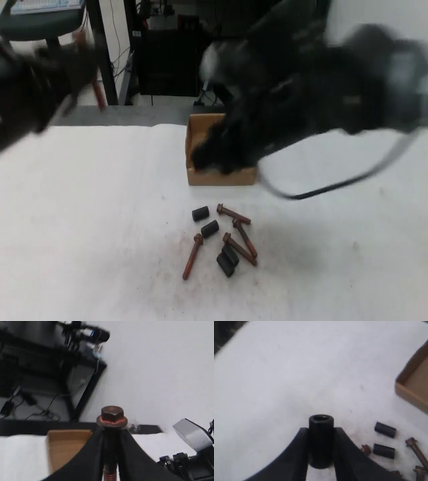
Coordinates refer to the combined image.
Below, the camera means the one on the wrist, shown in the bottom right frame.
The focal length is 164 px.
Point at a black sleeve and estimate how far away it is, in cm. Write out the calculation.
Position in the image: (321, 441)
Endpoints: (321, 414), (321, 468)
Size in the image = 468 - 414 = 54 px
Real size ≈ 3.7 cm
Distance = focal length · real size / size in the image = 164 · 3.7 / 54 = 11.2 cm
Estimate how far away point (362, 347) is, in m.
0.407
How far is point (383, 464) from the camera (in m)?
0.289
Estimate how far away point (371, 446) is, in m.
0.308
